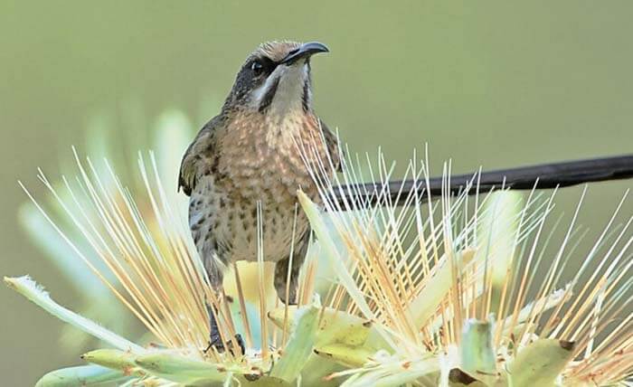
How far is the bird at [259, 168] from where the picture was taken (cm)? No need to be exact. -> 76
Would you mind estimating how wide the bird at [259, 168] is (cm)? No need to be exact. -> 6
